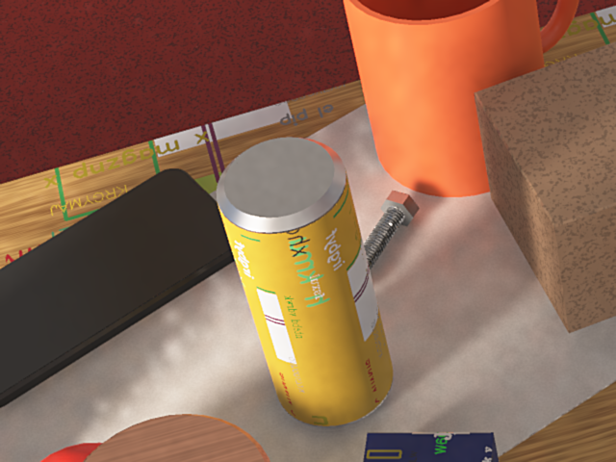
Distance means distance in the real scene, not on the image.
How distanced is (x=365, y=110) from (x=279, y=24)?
1.200 meters

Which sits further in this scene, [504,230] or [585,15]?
[585,15]

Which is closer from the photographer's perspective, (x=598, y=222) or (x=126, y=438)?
(x=126, y=438)

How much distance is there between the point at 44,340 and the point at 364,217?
6.45 inches

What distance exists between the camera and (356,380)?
2.738ft

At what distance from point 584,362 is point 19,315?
0.883 ft

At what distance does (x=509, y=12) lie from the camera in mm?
872

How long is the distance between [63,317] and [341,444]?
0.158m

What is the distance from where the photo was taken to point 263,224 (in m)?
0.764

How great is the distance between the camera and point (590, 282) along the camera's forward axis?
2.787 feet

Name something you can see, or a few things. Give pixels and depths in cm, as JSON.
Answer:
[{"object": "bolt", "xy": [389, 223], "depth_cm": 92.0}]

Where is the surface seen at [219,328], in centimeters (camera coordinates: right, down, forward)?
(-4.1, 4.6, 90.9)

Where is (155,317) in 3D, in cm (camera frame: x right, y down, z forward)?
(-7.2, 4.1, 92.2)

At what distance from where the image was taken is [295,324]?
2.634 feet

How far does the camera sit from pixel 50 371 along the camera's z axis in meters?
0.904

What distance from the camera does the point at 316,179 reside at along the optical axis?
30.42 inches

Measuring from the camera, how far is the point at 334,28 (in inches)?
84.98

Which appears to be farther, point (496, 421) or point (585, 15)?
point (585, 15)
